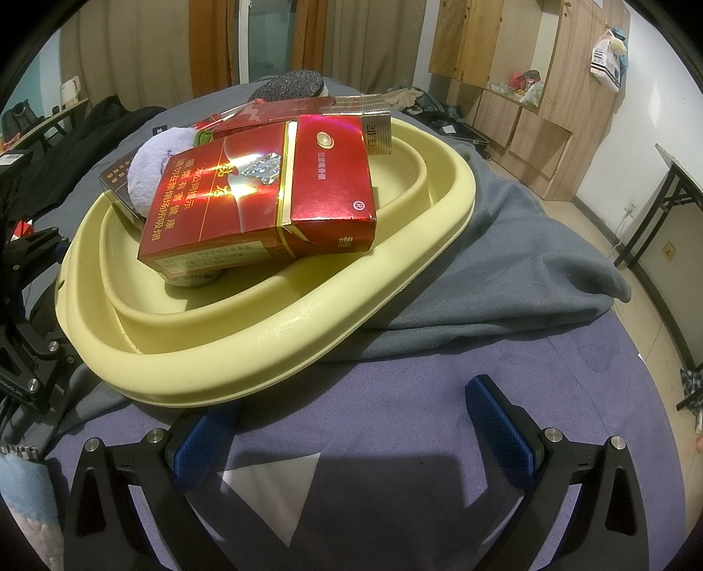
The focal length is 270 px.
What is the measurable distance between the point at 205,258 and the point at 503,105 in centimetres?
180.4

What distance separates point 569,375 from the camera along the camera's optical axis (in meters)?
0.113

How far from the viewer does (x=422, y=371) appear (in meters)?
0.119

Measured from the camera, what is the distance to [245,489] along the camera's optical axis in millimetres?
82

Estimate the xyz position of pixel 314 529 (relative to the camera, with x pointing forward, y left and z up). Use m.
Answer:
(0.074, 0.013, -0.086)

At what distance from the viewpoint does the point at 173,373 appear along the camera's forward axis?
6.3 cm

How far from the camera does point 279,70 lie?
45.10 inches

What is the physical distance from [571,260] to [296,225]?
0.174 metres

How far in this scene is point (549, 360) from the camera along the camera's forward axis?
12.0cm

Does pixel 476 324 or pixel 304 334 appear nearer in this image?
pixel 304 334

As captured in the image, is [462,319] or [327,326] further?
[462,319]

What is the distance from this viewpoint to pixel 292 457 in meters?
0.092

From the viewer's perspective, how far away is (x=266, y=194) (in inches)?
3.28

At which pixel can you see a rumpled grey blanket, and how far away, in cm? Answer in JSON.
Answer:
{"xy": [527, 264], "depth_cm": 14.1}

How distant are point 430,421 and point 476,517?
0.050m

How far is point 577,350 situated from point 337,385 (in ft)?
0.478

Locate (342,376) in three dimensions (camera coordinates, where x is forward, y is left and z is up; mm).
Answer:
(115, 3, -34)

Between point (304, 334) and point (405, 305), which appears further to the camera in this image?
point (405, 305)

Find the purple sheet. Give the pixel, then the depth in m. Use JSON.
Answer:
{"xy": [396, 417], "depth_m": 0.105}
